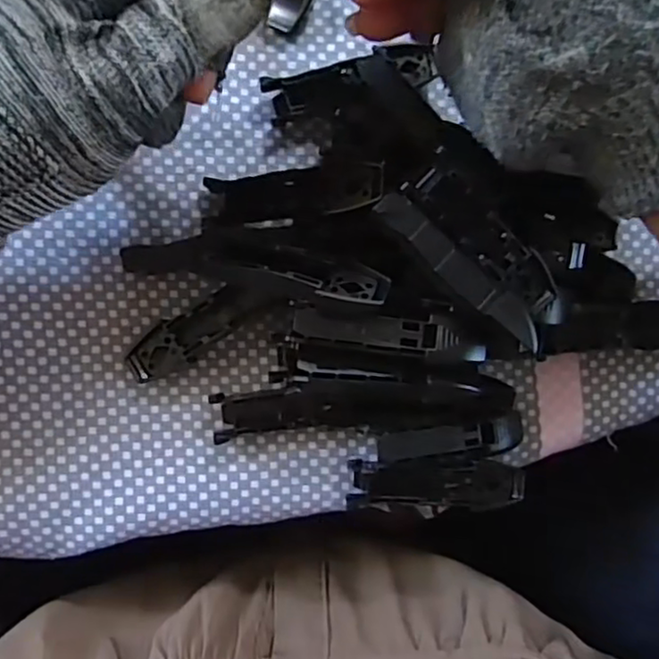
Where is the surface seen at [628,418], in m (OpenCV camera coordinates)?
(0.123, 0.037, 0.275)

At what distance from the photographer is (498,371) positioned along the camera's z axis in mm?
269

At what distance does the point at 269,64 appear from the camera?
25.9 centimetres

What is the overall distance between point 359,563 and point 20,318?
183mm

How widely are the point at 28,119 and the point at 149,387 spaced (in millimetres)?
120

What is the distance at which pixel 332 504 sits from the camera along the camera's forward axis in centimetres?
26.1

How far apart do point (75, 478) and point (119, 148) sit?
13.4 cm

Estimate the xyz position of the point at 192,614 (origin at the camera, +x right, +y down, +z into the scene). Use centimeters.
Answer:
(-5.6, 11.6, 26.9)

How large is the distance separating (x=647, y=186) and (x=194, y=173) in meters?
0.157

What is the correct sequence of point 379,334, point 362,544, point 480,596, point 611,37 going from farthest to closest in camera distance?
point 362,544 > point 480,596 > point 379,334 > point 611,37

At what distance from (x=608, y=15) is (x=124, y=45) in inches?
4.64

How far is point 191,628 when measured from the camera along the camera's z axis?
26.4cm

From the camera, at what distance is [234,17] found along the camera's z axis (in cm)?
17.4

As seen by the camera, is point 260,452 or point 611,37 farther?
point 260,452

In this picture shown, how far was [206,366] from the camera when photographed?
25.5 cm

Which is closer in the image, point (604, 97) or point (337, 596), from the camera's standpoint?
point (604, 97)

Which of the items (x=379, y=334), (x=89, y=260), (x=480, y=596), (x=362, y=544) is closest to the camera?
(x=379, y=334)

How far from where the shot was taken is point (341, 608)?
29.2 cm

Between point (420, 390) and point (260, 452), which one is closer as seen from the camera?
point (420, 390)

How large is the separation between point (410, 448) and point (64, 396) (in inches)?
5.16

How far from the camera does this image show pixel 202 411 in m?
0.256

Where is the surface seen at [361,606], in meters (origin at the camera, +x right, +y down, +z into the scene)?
(0.014, 0.122, 0.291)

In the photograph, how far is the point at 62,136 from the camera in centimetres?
16.2
